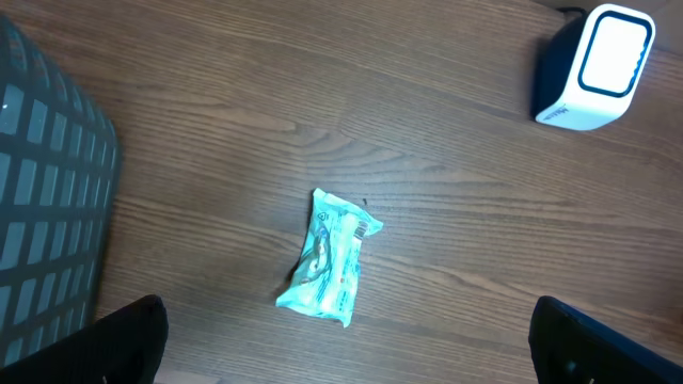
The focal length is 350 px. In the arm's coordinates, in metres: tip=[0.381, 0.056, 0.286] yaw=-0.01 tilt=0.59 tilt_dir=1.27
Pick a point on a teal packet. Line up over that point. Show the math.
Teal packet: at (318, 297)
Spot straight below the gripper: (291, 251)
Offset right in the image: about 0.026 m
Offset up in the image: about -0.044 m
Image right, in the arm's axes = (cos(yaw), sin(yaw)) = (cos(-0.01), sin(-0.01)) = (1.000, -0.010)
Image up, in the arm's axes = (-sin(yaw), cos(yaw)) = (0.010, 1.000)
Move = offset right * image right + offset up * image up = 0.026 * (1.000, -0.010) + (-0.044) * (0.010, 1.000) = (0.026, -0.044) m
New position = tip + move = (0.381, 0.056) + (0.026, -0.044) = (0.407, 0.012) m
Length of the move = sqrt(0.026^2 + (-0.044)^2) = 0.051 m
Lined up to begin with (within 0.02 m)? 0.051 >= 0.02, so no
